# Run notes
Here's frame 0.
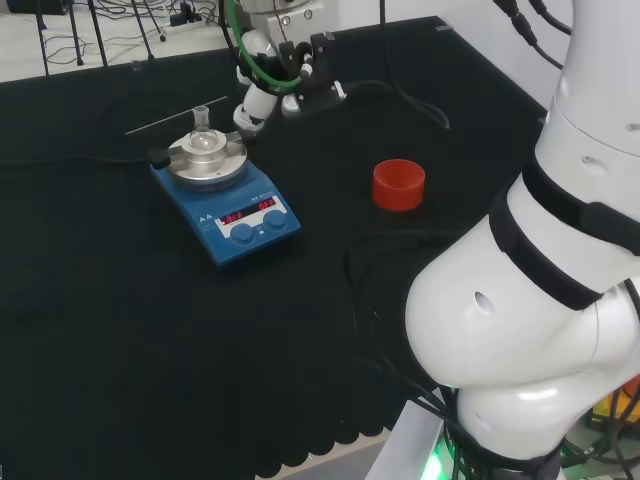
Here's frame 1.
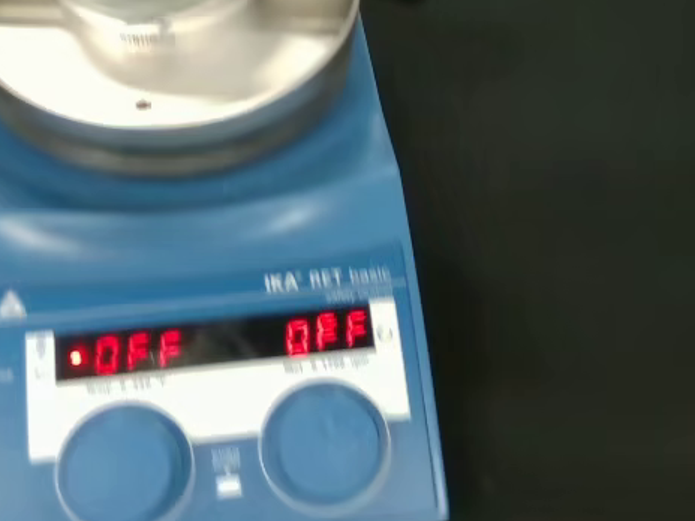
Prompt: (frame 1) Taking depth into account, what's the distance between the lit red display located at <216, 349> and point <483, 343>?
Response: 4.4in

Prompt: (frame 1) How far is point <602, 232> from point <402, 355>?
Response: 5.2in

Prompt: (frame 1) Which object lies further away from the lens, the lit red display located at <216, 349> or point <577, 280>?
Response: Point <577, 280>

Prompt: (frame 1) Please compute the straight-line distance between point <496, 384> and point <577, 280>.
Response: 2.4in

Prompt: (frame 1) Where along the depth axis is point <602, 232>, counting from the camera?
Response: 15.3in

